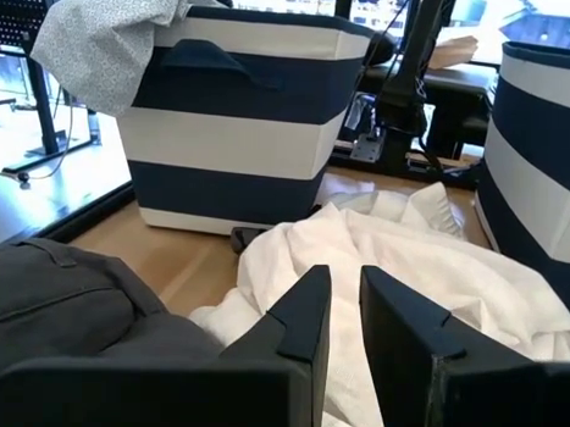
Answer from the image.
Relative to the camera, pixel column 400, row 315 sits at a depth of 7 cm.
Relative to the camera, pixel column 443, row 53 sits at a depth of 115 cm.
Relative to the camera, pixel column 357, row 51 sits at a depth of 41 cm.
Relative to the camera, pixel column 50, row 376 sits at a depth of 3 cm.
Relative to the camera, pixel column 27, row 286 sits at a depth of 26 cm.
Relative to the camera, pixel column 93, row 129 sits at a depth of 335 cm.
